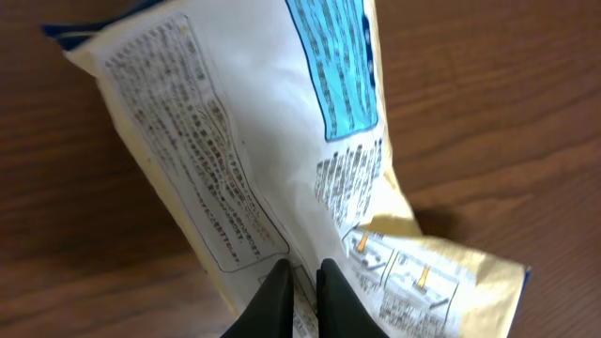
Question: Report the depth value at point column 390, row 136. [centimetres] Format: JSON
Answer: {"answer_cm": 17.3}

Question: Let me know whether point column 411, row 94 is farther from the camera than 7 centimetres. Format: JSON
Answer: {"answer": true}

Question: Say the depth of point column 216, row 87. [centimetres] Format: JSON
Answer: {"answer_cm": 9.0}

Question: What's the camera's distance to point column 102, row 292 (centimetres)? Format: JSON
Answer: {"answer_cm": 12.4}

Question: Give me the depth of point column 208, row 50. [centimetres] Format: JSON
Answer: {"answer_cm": 9.0}

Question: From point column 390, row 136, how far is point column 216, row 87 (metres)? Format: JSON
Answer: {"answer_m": 0.112}

